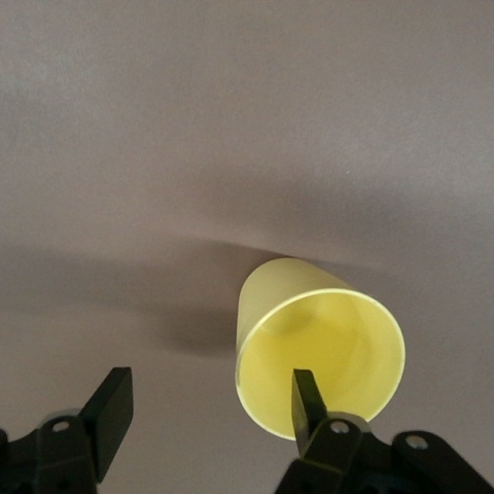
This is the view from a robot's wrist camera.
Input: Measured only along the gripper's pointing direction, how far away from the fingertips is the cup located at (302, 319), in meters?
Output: Something like 0.083 m.
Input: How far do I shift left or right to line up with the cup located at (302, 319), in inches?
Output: 2.0 in to the right.
